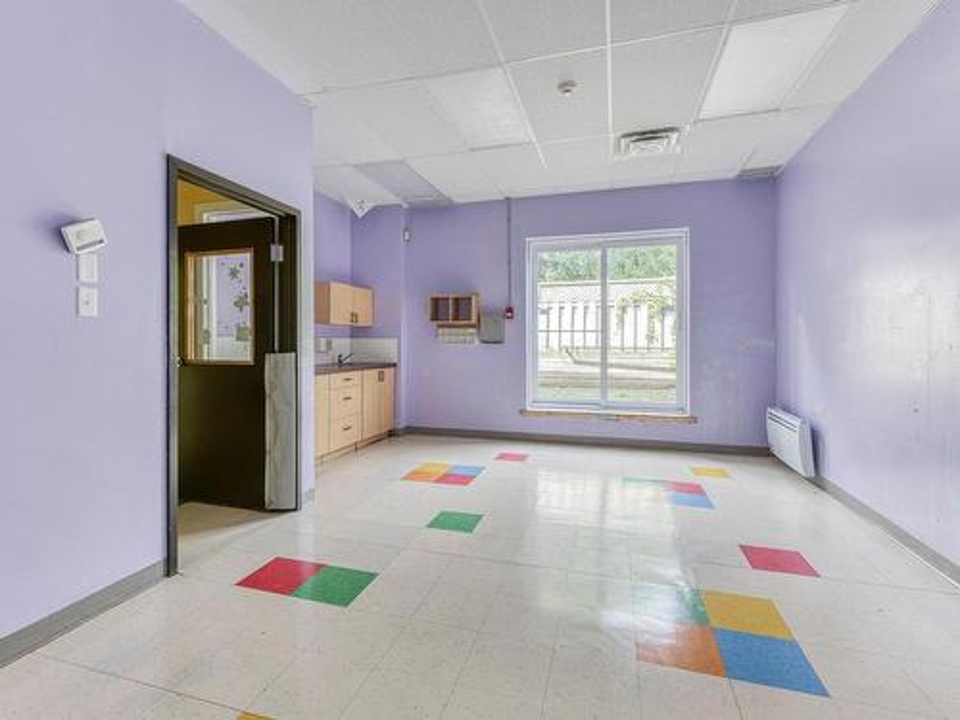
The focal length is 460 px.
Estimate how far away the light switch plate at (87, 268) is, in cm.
199.9
